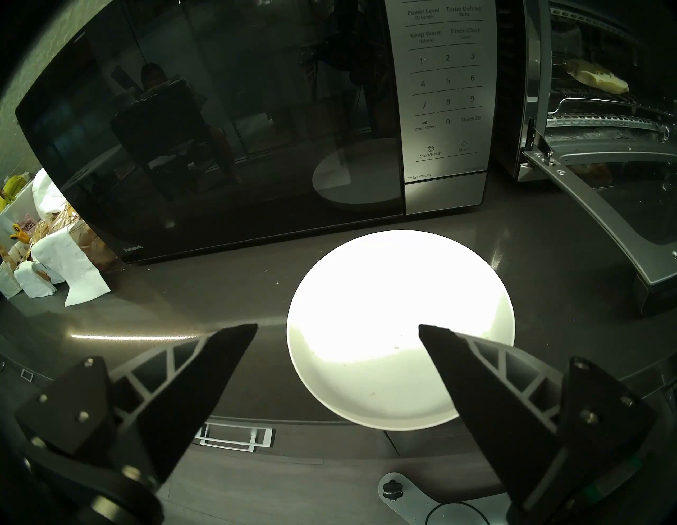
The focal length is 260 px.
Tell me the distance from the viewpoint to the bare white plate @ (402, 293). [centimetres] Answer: About 23.6 cm.
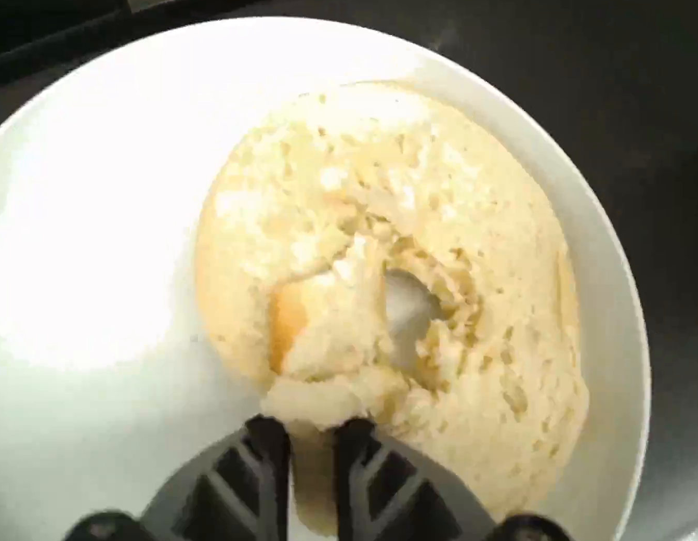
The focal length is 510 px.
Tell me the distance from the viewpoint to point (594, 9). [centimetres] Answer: About 18.0 cm.
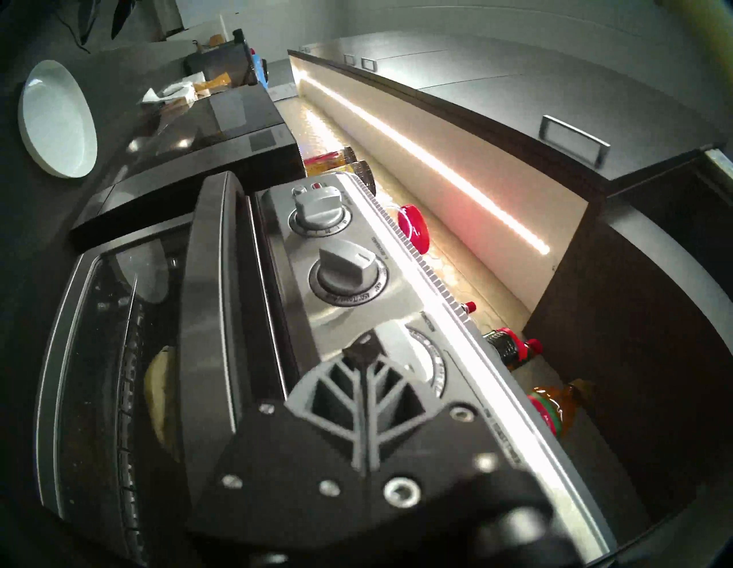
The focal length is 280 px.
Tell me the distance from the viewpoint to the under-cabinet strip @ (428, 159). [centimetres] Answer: About 68.1 cm.
